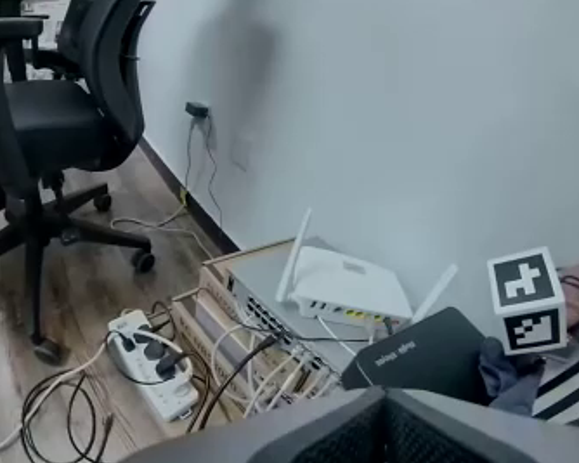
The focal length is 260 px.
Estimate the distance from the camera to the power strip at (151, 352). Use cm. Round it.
About 47 cm.
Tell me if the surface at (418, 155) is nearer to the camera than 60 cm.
Yes.
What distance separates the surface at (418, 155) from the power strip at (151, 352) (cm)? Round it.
About 60 cm.
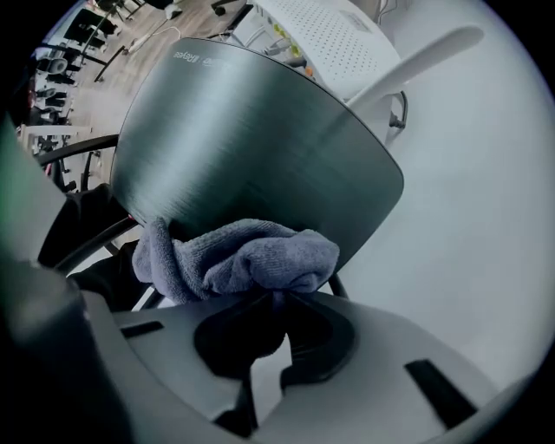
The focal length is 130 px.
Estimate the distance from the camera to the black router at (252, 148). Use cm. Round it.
About 8 cm.
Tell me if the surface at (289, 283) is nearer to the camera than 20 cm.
Yes.
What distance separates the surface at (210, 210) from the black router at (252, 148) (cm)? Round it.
About 5 cm.
